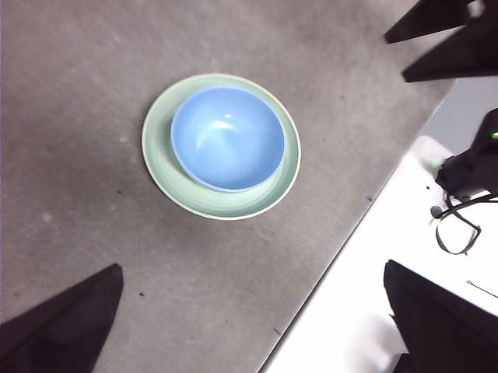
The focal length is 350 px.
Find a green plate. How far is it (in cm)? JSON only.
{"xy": [206, 202], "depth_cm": 43.2}
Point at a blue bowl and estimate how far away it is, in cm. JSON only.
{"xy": [227, 134], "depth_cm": 46.7}
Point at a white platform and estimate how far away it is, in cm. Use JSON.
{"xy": [345, 332], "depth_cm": 42.6}
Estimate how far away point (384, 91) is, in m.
0.57
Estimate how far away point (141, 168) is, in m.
0.44
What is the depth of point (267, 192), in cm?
45.6
